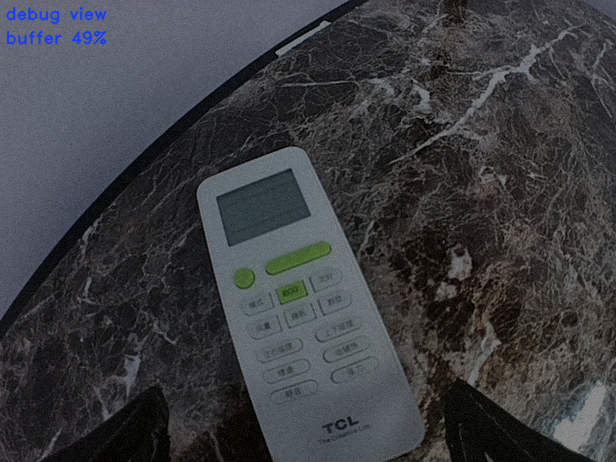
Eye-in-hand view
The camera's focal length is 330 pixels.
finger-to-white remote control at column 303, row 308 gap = 4 cm.
